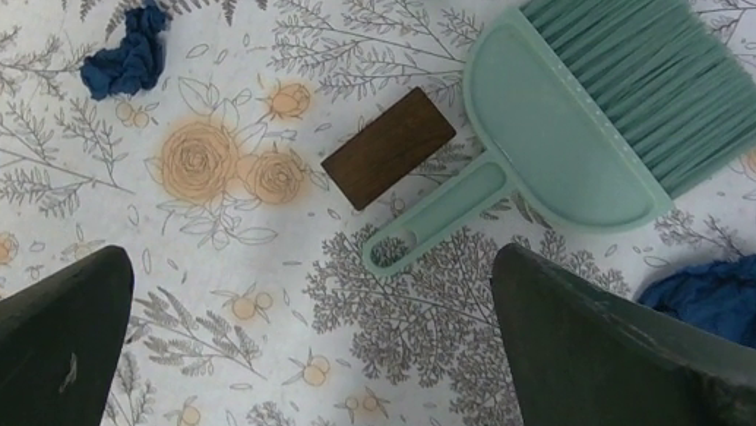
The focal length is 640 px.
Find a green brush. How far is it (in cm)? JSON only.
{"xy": [616, 106], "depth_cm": 29.5}
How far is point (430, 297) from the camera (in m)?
0.306
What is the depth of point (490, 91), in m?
0.304
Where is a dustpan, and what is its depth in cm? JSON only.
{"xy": [560, 158], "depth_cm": 30.0}
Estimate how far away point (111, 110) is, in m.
0.331
